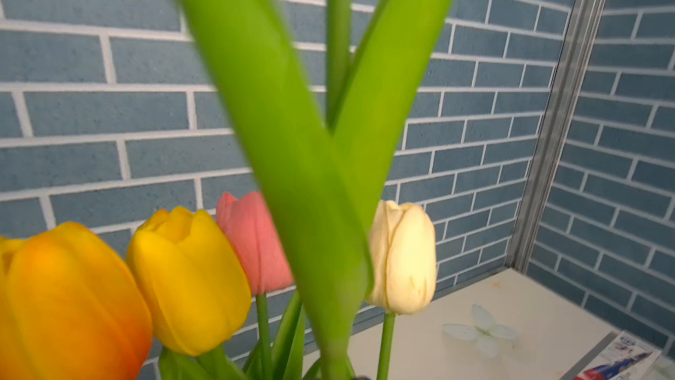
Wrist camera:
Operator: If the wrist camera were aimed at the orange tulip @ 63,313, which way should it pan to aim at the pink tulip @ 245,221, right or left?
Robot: right
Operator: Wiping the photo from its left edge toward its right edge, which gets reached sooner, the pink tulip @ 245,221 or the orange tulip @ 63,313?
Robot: the orange tulip
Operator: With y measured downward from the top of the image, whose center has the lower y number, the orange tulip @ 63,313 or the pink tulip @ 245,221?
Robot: the pink tulip
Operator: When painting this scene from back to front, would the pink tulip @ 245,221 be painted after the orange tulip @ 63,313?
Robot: no
